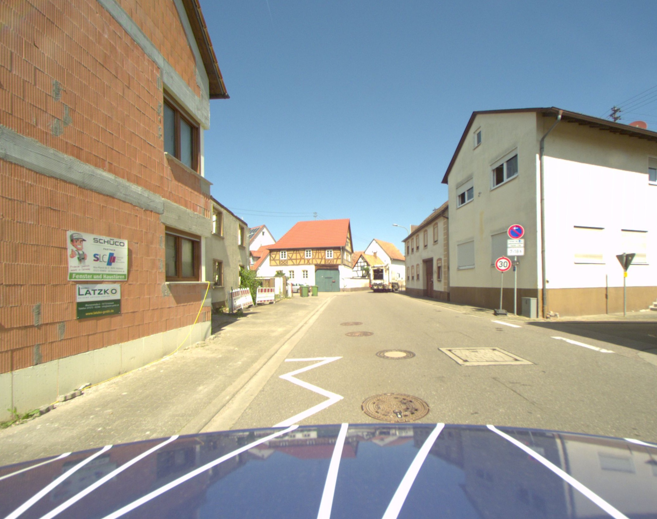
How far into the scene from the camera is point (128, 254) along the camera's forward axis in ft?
17.3

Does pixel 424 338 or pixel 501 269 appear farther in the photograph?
pixel 501 269

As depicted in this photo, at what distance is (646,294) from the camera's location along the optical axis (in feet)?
39.6

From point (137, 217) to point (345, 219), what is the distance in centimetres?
3908

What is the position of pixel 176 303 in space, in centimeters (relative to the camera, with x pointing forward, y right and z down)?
(651, -338, 101)

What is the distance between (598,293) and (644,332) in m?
3.53

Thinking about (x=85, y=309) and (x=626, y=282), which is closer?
(x=85, y=309)

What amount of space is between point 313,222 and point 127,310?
1606 inches

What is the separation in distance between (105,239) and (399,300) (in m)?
19.2

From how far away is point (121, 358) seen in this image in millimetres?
4971

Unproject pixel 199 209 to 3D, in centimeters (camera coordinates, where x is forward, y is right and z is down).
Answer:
(766, -327, -126)

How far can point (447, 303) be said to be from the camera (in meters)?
18.0

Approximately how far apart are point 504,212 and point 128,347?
46.8 feet

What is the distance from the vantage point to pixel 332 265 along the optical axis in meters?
40.5

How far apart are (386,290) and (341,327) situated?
84.8 ft

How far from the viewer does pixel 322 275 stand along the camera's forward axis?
135 ft

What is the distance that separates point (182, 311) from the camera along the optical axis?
6.69 meters

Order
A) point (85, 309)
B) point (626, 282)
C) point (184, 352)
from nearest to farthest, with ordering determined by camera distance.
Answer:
1. point (85, 309)
2. point (184, 352)
3. point (626, 282)

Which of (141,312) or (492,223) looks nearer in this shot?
(141,312)

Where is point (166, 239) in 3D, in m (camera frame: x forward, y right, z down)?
(6.47, -3.51, -0.40)

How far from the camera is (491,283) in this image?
1341cm

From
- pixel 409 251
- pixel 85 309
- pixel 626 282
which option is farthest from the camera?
pixel 409 251

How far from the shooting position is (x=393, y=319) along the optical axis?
11.3 metres
